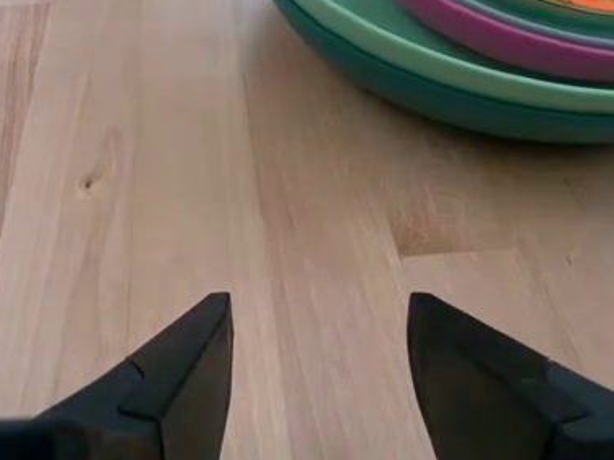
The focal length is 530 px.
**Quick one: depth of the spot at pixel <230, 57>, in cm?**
25.2cm.

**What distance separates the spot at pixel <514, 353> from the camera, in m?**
0.077m.

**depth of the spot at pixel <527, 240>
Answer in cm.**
19.8cm.

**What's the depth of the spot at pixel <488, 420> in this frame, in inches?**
3.1in.

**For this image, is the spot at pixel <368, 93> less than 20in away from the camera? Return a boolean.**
True

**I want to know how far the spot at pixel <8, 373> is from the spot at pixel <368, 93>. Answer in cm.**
18.2cm.

